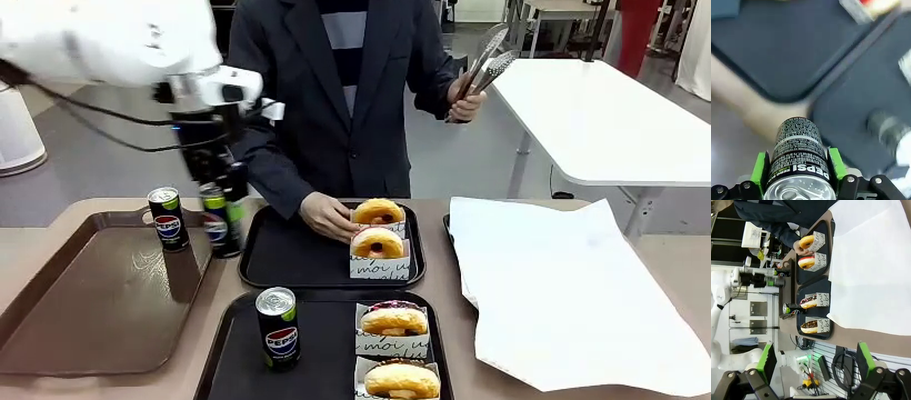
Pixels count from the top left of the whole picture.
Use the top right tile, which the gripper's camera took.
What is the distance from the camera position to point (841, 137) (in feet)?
1.105

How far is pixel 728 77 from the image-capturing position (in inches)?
10.67

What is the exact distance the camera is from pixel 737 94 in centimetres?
28.1

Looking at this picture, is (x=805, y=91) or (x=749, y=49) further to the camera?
(x=805, y=91)

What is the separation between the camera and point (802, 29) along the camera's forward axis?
27.1cm

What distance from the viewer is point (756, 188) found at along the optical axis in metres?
0.091

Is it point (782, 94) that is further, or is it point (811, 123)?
point (782, 94)

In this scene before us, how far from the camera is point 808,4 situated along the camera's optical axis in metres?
0.261

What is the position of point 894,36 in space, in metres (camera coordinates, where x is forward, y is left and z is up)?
(0.300, -0.159, 0.119)

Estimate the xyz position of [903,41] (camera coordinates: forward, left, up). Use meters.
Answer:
(0.306, -0.181, 0.113)

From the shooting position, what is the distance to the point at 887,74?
0.318 m

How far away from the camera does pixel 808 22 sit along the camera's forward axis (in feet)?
0.883

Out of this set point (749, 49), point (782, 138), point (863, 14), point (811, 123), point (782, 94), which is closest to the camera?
point (782, 138)

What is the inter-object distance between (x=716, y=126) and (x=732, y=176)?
0.388 ft

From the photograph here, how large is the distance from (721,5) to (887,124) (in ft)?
1.048

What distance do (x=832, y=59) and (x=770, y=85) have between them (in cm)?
11.1

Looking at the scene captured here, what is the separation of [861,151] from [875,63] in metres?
0.179
